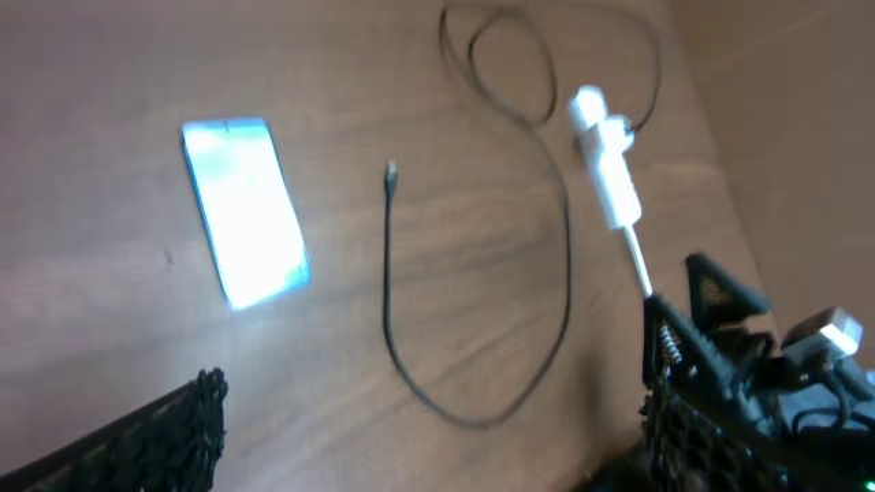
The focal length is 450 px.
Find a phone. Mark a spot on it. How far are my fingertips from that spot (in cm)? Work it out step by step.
Where the fingertips would meet: at (434, 404), depth ≈ 9.5 cm
Phone: at (250, 219), depth ≈ 40.0 cm
Ahead = object depth - fingertip depth = 40.0 - 9.5 = 30.5 cm
Right of the fingertips ≈ -16.9 cm
Down from the fingertips ≈ -5.9 cm
Distance = √(ahead² + right² + down²) = √(30.5² + (-16.9)² + (-5.9)²) = 35.4 cm
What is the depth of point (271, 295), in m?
0.398
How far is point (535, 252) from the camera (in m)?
0.576
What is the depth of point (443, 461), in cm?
44.7
